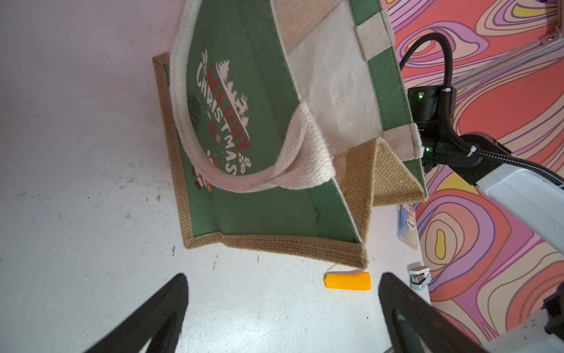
What depth would a depth sensor at the camera report for the surface at (324, 226)? The camera sees the surface at (324, 226) at a depth of 4.4 inches.
From the camera's point of view, is the surface at (316, 170) more than 3 inches away? Yes
Q: distance between the surface at (56, 281) and the surface at (316, 170)? The segment joining the surface at (56, 281) and the surface at (316, 170) has a length of 10.3 inches.
